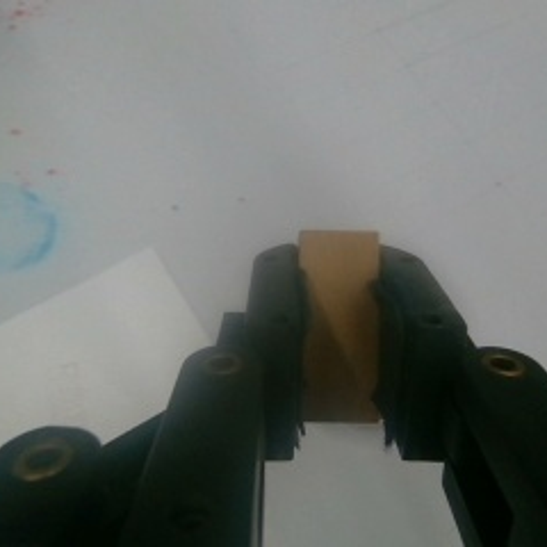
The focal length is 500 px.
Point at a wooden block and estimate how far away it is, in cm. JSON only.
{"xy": [338, 254], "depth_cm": 9.3}
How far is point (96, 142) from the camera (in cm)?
24.8
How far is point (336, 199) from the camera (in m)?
0.257
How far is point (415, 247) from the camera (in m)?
0.254
